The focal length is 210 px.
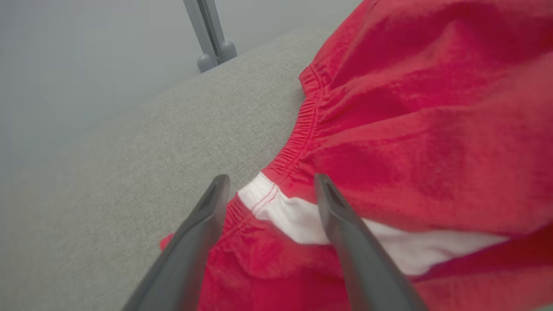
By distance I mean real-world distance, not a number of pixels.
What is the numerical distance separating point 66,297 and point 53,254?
1.53 inches

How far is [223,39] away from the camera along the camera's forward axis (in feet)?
1.844

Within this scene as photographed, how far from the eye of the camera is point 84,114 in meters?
0.452

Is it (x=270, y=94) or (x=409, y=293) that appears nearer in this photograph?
(x=409, y=293)

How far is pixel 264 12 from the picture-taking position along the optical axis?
0.578 metres

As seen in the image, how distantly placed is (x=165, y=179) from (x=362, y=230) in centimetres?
15.8

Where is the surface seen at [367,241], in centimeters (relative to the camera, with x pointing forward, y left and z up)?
(6.7, -2.8, -2.8)

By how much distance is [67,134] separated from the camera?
0.450 metres

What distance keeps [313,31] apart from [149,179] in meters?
0.299

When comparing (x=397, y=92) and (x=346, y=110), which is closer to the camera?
(x=397, y=92)

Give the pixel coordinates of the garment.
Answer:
(410, 129)

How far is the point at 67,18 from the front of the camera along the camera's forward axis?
1.130 ft

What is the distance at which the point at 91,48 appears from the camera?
393 millimetres

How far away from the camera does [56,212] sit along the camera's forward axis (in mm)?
170

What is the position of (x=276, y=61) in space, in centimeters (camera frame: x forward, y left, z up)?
(27.6, 0.0, 11.6)

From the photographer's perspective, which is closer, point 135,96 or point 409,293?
point 409,293

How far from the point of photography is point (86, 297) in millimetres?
127

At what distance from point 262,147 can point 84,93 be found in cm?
47.5
